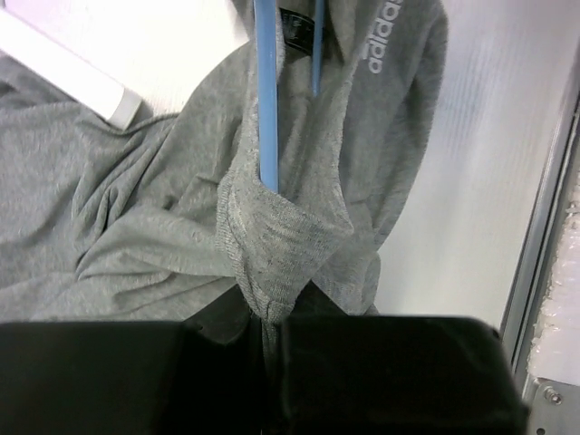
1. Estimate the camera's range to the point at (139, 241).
25.3 cm.
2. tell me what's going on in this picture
a dark gripper at the bottom of the view is pinching a bunched-up piece of grey adidas fabric. the cloth is spread loosely over a pale surface, with blue strips near the top and a white bar-shaped object at the upper left. a metal edge runs down the right side.
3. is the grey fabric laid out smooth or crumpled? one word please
crumpled
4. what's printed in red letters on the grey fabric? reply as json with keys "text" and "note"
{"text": "adidas", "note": "the letters are white or pale, not red"}
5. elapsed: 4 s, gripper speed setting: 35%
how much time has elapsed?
4 seconds have elapsed.
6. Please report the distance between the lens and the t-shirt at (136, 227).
25.1 cm.
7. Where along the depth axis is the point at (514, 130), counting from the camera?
25.7 cm.
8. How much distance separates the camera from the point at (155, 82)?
28.7 cm.
